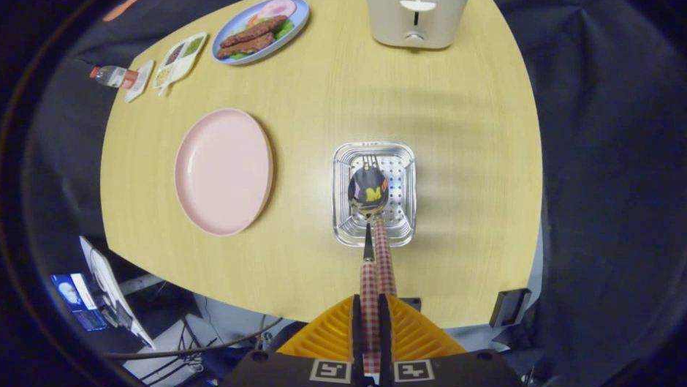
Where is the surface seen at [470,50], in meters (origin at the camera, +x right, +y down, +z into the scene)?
(0.191, -0.268, 0.268)

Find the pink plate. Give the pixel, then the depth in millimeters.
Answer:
(223, 170), 338 millimeters

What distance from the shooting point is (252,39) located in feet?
0.97

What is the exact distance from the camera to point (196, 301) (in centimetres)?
140.1

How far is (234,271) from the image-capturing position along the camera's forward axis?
344 mm

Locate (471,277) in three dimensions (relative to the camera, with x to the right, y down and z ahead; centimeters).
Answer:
(17.6, 13.8, 27.8)

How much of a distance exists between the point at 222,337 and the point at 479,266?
207.1cm

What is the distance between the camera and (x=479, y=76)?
26.9cm

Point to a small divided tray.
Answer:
(180, 60)

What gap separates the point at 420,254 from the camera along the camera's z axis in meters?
0.29

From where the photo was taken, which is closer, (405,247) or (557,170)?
(405,247)

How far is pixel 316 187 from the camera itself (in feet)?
1.03

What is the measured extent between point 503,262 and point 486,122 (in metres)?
0.23

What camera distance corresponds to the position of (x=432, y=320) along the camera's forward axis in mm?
290

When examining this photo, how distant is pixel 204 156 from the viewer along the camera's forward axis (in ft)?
1.12

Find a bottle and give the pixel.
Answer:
[114, 76]

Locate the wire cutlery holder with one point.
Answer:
(408, 161)

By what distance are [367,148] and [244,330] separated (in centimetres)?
178.9

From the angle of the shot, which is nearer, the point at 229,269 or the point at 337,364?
the point at 337,364

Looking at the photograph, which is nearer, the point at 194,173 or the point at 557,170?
the point at 194,173

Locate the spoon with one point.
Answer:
(367, 190)

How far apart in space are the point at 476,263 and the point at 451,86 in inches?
11.54
